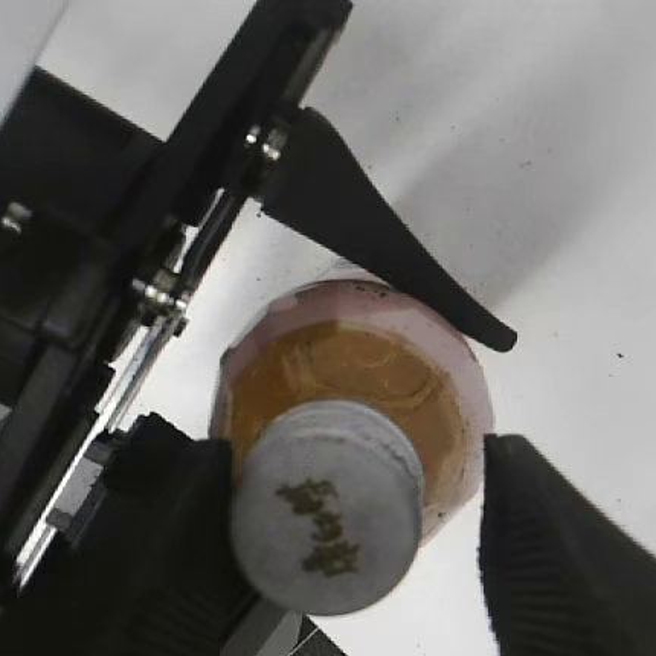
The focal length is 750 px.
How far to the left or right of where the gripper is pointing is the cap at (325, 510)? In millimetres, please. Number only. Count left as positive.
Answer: +5
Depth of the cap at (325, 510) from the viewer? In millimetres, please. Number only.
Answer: 108
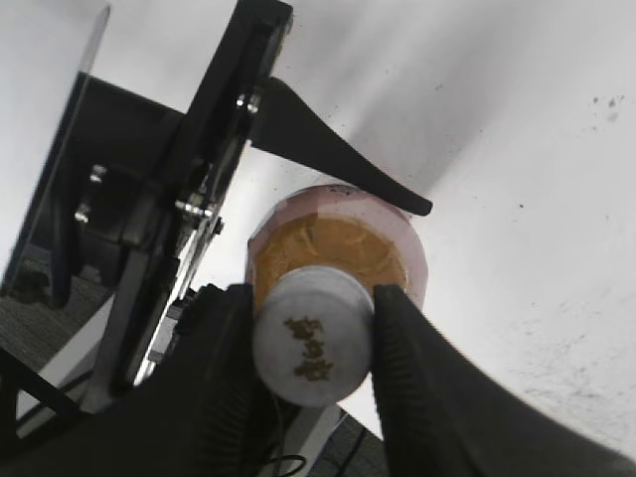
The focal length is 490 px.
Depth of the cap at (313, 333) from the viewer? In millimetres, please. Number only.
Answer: 110
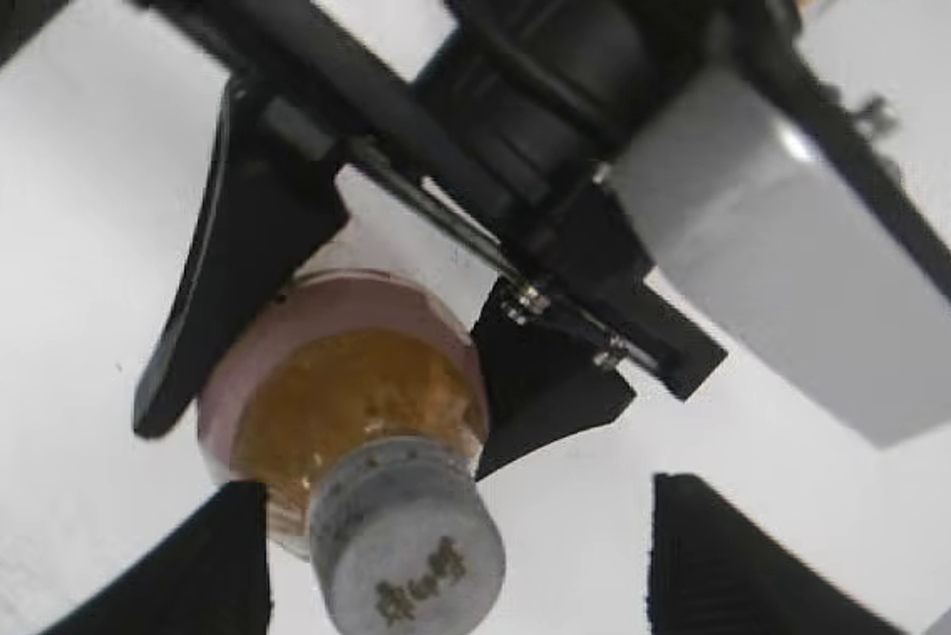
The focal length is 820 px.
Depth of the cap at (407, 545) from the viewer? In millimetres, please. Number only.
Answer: 129
